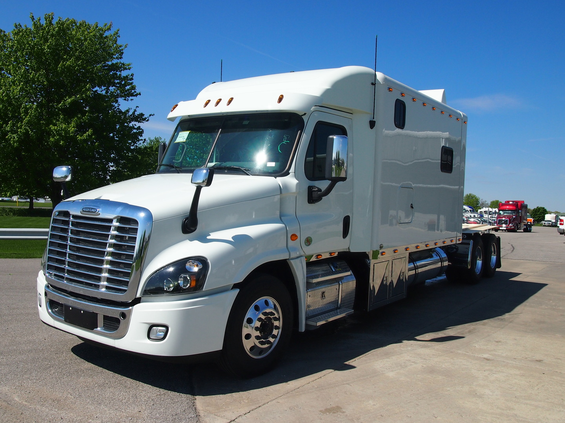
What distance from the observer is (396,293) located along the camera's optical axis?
23.4 ft

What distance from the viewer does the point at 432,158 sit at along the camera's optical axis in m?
8.05

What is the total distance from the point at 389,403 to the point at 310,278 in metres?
1.62

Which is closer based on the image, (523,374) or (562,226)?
(523,374)

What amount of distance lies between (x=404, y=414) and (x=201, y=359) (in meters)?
1.76

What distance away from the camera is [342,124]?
18.9ft

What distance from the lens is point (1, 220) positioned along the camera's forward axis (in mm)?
33906

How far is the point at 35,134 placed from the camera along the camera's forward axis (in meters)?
26.3

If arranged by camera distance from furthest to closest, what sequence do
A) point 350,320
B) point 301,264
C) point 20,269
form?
point 20,269 > point 350,320 > point 301,264

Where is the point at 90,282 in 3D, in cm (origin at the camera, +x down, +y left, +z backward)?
(64, 172, -420)

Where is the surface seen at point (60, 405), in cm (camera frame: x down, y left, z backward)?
(159, 181, -382)

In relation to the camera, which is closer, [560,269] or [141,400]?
[141,400]

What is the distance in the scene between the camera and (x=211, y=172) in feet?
13.5

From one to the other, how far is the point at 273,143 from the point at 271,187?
0.58m

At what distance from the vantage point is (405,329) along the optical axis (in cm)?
669

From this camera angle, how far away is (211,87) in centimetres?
645

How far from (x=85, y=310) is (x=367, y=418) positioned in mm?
2605

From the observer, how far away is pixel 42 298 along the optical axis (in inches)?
186

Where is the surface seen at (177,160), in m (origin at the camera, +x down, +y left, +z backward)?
(-0.61, 1.26, -5.61)

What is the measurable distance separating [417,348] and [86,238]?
13.1 feet

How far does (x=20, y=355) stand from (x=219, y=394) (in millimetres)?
2328

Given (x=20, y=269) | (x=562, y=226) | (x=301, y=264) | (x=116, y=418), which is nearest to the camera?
(x=116, y=418)

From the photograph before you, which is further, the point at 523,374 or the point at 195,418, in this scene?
the point at 523,374
